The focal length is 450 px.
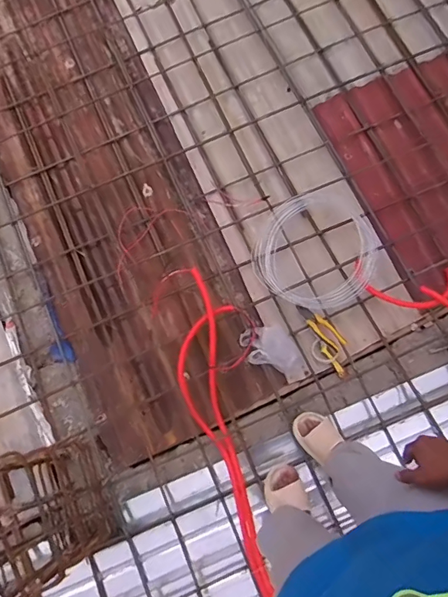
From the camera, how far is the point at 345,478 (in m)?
0.99

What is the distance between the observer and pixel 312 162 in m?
1.70

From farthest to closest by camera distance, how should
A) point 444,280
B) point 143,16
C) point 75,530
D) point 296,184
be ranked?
point 143,16, point 296,184, point 444,280, point 75,530

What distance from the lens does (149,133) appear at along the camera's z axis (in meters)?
1.79

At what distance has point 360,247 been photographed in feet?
5.02

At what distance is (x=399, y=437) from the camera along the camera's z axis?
1395 millimetres

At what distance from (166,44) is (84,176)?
686 mm

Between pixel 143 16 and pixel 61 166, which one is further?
pixel 143 16

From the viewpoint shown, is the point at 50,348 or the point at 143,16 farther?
the point at 143,16

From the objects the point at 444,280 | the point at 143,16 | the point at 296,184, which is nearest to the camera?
the point at 444,280

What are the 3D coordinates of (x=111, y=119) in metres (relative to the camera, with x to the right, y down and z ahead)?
(-0.447, -0.711, 1.802)

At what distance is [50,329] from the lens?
160.8 cm

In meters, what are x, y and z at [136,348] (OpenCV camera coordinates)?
(-0.303, 0.174, 1.572)

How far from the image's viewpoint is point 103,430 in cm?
152.1

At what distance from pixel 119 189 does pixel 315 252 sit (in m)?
0.78

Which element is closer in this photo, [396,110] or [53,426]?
[53,426]

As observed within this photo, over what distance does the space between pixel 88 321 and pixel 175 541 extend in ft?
2.53

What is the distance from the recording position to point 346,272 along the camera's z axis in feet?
5.16

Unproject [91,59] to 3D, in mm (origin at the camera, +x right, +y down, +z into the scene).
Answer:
(-544, -984, 1863)

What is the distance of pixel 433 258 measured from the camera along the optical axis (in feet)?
5.22

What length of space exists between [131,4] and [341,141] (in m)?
1.10

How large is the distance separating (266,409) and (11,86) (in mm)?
1627

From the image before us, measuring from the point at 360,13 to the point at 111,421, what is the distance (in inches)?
73.07
